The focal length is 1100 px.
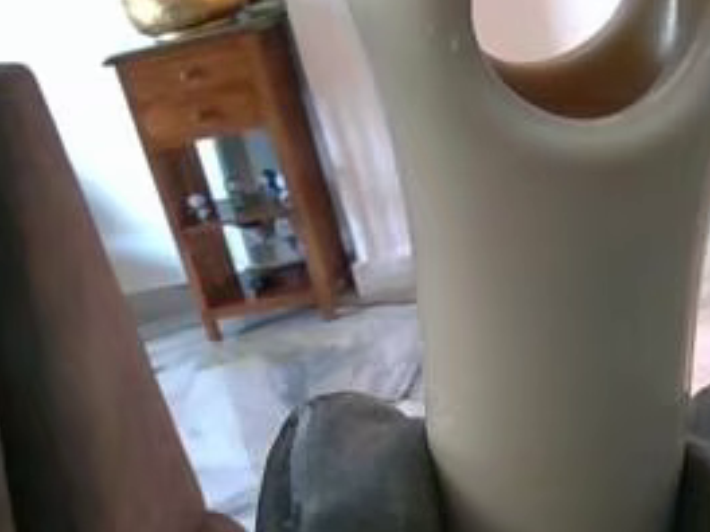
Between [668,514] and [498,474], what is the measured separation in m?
0.015

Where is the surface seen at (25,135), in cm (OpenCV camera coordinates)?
(-22.6, -8.8, 80.4)

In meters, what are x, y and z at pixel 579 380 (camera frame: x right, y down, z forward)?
(0.015, 0.008, 0.073)

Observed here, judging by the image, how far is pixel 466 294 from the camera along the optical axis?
0.073 metres

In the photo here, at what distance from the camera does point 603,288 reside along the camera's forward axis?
0.229 feet

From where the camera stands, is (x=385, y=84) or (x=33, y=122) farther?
(x=33, y=122)

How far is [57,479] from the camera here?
74.6 centimetres

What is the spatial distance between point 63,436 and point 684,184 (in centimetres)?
73.1

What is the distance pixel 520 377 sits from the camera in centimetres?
7.4

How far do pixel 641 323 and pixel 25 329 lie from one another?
0.735 metres

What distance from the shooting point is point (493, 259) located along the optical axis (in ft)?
0.232

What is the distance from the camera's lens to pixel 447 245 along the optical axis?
0.238 feet

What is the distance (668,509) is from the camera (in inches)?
3.19

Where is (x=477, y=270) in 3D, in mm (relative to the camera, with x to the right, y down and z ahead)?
(8, 0, 72)

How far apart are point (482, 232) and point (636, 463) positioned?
0.021 metres

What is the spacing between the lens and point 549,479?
0.251ft

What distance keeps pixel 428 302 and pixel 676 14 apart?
25mm

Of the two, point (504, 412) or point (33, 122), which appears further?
point (33, 122)

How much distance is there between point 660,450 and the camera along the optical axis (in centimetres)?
7.8
